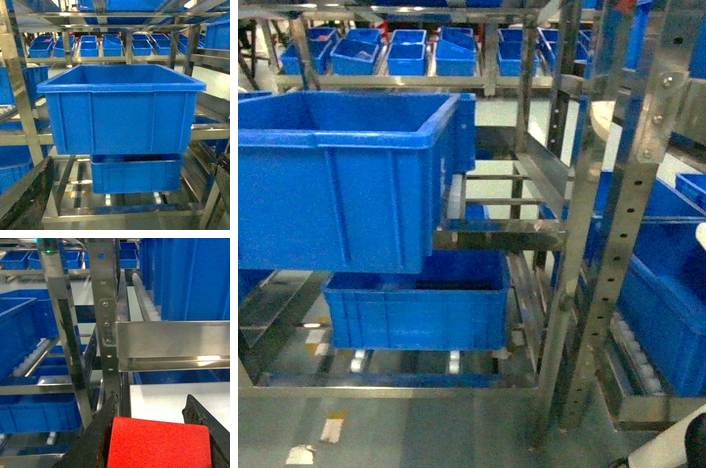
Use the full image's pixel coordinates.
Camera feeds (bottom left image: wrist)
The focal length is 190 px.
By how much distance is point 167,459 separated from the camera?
0.059m

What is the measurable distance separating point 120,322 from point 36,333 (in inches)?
22.05

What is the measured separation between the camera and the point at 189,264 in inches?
10.89

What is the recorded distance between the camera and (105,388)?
60.8 centimetres

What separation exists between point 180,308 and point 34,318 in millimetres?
609

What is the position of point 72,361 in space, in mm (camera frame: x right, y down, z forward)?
(-109, 22, 512)

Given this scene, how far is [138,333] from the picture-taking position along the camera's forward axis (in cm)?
32.7

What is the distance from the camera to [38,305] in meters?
0.771

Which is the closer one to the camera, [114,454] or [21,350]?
[114,454]

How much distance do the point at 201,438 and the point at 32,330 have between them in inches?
30.24

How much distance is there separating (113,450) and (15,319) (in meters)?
0.651

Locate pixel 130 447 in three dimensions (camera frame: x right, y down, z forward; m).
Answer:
(0.005, 0.032, 0.064)

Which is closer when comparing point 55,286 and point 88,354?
point 55,286

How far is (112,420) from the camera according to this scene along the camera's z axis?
81 millimetres

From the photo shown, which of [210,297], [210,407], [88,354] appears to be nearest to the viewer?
[210,297]

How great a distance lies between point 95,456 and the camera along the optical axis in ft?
0.195

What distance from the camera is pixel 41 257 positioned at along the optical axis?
1.224ft

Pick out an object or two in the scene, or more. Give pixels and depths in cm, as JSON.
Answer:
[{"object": "magnetic block", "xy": [159, 443], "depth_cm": 6.3}, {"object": "white desk", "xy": [226, 403], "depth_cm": 39.3}]
